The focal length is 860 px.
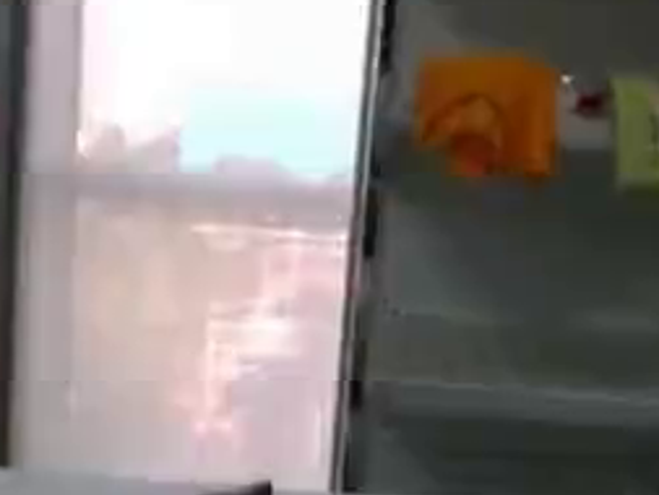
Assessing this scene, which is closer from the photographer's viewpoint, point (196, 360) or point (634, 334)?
point (634, 334)

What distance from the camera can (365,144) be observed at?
3.348 feet

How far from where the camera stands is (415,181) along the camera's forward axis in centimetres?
146.4

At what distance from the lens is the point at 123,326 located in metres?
1.75

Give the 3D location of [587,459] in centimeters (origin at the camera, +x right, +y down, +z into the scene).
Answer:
(45.8, 37.6, 147.4)

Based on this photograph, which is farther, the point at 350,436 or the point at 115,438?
the point at 115,438

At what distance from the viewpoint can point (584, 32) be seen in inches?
57.74

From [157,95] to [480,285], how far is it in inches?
28.54

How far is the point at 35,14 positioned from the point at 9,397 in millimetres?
751

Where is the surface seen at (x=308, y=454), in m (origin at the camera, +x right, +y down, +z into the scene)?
(-0.038, 0.418, 1.726)

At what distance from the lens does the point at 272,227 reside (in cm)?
169.7

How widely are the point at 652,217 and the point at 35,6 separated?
1214 mm

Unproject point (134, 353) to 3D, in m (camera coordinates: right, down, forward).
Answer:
(-0.385, 0.212, 1.747)

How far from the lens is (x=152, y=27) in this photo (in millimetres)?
1692

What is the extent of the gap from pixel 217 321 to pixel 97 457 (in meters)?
0.38

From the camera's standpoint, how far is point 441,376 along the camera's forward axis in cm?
116.1

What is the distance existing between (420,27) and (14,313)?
973 mm

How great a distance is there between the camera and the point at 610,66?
1471 mm

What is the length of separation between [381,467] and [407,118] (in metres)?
0.66

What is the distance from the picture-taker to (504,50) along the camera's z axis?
1.47 meters

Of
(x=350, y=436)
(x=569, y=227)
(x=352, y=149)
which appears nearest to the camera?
(x=350, y=436)

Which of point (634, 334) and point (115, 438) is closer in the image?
point (634, 334)

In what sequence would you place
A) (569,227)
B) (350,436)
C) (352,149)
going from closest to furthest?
(350,436) → (569,227) → (352,149)
